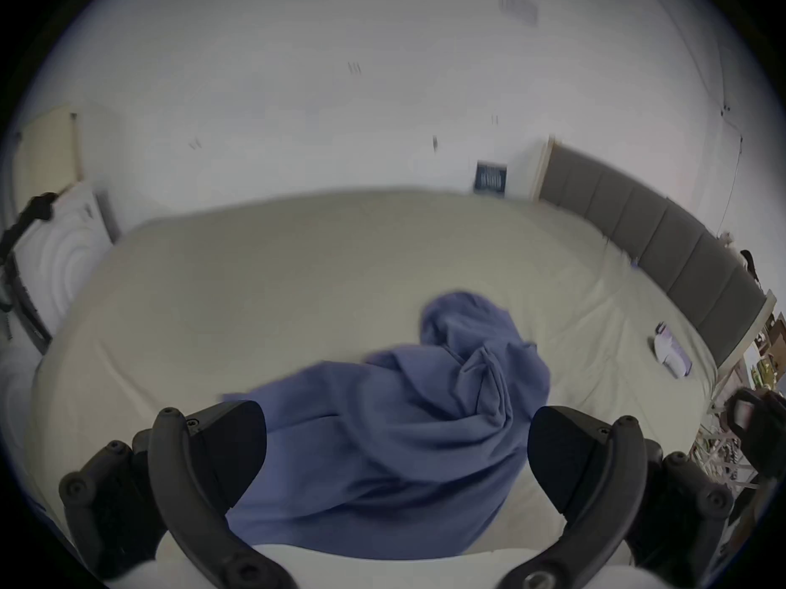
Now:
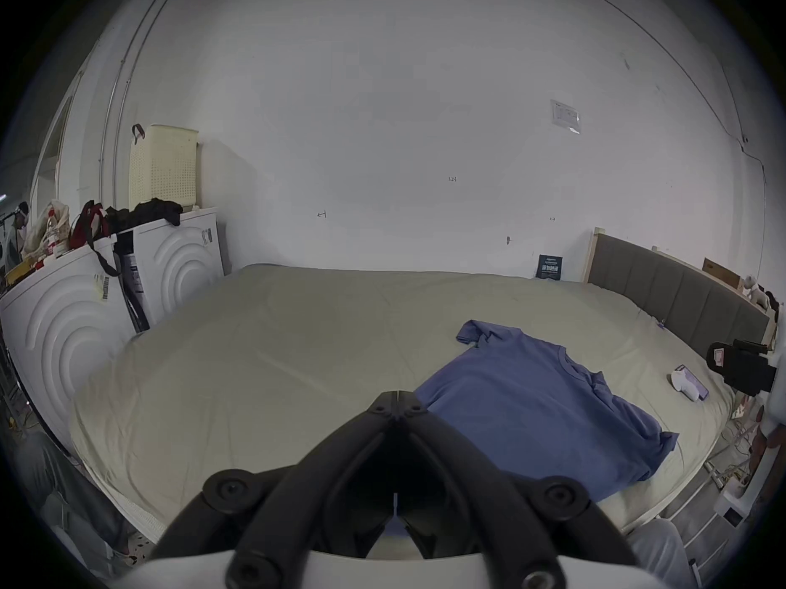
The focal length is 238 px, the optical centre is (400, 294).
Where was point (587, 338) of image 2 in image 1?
[543, 278]
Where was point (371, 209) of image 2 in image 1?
[251, 123]
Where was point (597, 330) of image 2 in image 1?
[556, 264]
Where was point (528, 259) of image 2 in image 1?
[463, 167]
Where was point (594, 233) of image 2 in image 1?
[548, 142]
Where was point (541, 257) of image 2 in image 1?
[480, 166]
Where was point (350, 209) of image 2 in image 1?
[226, 129]
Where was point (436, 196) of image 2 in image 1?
[334, 93]
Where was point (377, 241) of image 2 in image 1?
[262, 161]
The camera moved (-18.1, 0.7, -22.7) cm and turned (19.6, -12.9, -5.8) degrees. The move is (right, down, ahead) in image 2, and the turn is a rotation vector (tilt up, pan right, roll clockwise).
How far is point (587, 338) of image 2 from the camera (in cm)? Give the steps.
In image 1: (543, 278)
Lens distortion: too large to triangulate
Depth ≈ 59.9 cm
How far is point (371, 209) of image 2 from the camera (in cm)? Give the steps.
In image 1: (251, 123)
Lens distortion: too large to triangulate
Depth ≈ 111.5 cm
